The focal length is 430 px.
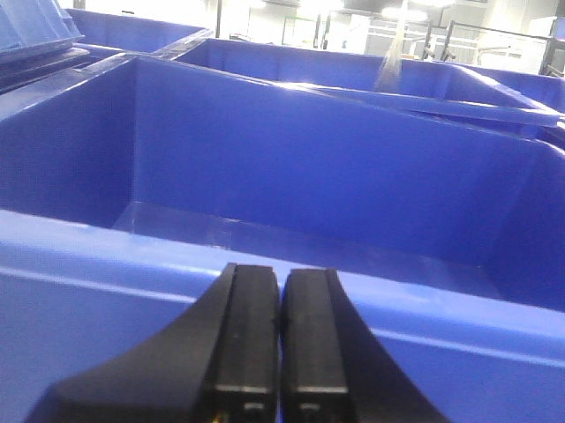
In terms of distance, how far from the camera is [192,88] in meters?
0.457

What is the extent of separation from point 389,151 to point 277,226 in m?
0.154

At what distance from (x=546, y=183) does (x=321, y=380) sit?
18.45 inches

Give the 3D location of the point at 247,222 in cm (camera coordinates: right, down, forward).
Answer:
(-2.9, 3.6, 51.4)

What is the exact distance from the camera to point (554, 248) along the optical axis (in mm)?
426

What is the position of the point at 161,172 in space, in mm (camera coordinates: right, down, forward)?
(-127, -23, 498)

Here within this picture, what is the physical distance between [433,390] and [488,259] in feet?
1.306

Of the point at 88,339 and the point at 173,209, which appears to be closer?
the point at 88,339

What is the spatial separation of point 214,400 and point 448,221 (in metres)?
0.490

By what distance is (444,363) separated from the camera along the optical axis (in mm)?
169

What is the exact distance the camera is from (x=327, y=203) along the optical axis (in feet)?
1.652

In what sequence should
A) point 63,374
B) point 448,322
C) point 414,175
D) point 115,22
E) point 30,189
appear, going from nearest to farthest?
point 448,322, point 63,374, point 30,189, point 414,175, point 115,22

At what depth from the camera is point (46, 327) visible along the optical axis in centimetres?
17.2

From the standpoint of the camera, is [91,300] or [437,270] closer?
[91,300]

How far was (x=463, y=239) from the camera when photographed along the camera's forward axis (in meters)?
0.521

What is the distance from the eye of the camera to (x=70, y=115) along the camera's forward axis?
0.314m

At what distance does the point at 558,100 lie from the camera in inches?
40.56

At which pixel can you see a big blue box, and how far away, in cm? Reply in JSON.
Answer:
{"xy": [291, 167], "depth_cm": 48.8}
